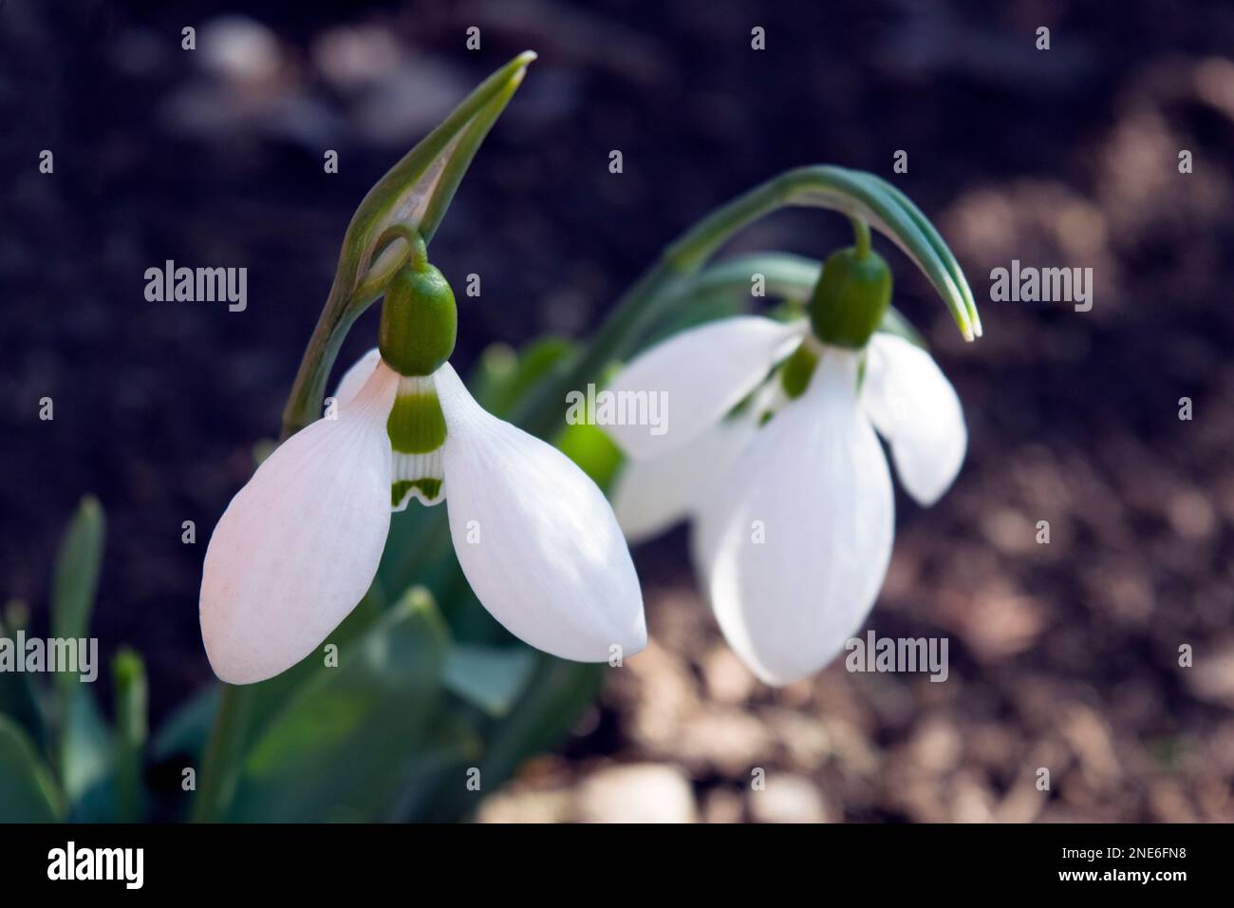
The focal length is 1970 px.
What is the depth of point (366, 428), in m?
0.135
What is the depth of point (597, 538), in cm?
13.2
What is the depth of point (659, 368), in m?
0.164
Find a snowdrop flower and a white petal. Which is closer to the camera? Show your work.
Snowdrop flower: at (382, 471), depth ≈ 13.3 cm
White petal: at (801, 530), depth ≈ 15.4 cm
Comparison: 13.3 < 15.4
Answer: snowdrop flower
